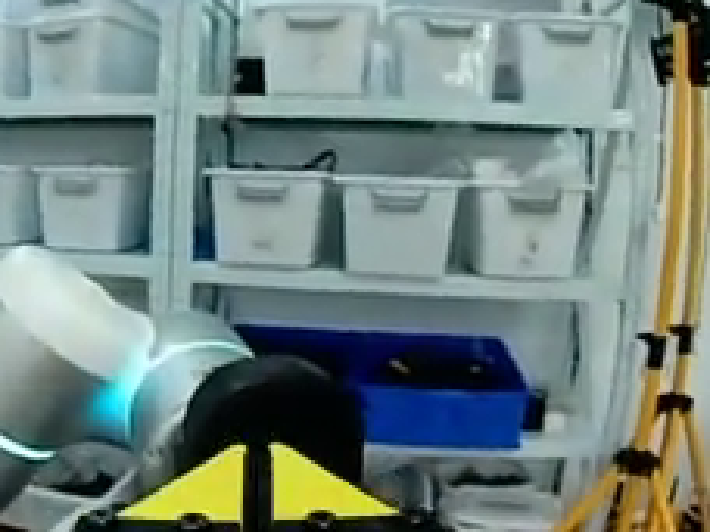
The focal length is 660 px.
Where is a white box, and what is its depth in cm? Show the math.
Location: (94, 203)
Edge pixels: (93, 166), (93, 250)
Span in the image = 250 - 166 = 84 px
True span: about 23.1 cm
Distance = focal length * true span / span in the image = 660 * 23.1 / 84 = 181.5 cm
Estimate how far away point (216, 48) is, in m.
1.903
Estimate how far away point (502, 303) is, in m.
2.023
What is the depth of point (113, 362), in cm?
36.3
